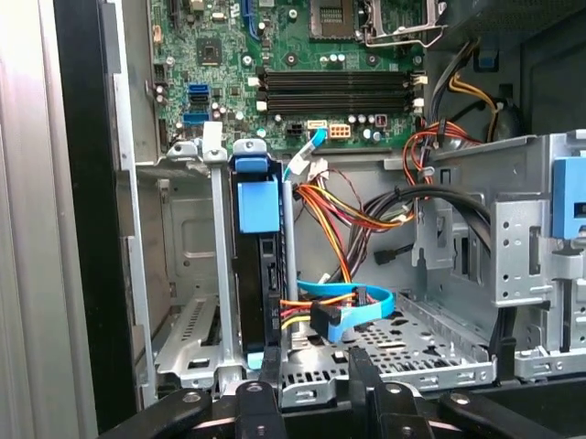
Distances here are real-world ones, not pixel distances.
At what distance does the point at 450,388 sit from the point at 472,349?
4.3 cm

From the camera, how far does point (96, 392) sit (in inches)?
6.71

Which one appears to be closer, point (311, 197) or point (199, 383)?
point (199, 383)

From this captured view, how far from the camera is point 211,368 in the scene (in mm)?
199

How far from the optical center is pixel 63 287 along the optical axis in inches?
13.03

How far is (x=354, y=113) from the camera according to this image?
12.96 inches

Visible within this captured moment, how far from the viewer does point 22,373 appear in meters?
0.332

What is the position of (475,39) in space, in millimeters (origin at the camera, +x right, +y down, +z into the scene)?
(165, -167, 324)

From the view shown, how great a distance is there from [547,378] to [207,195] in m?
0.285

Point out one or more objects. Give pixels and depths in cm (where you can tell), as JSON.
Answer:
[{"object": "thin blue cable", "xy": [368, 313]}, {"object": "disk", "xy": [258, 265], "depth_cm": 19.7}]

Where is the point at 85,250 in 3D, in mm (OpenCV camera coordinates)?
(-95, 12, 165)

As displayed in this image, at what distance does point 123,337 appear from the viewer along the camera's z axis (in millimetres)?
170

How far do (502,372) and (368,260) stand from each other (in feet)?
0.560

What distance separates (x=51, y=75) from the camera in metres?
0.316

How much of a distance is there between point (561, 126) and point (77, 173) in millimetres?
374

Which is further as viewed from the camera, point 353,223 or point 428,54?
point 428,54

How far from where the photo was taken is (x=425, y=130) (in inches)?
12.44

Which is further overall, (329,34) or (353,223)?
(329,34)
